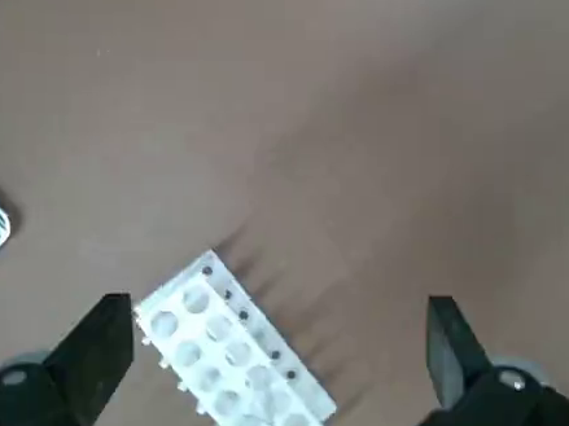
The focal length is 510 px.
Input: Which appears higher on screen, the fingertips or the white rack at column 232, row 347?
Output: The fingertips.
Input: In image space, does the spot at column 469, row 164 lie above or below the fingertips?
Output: Above.
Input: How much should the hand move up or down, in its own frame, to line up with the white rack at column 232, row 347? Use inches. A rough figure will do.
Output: Down by 7 inches.
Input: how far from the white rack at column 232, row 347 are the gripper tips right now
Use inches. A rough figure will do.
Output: 13 inches.
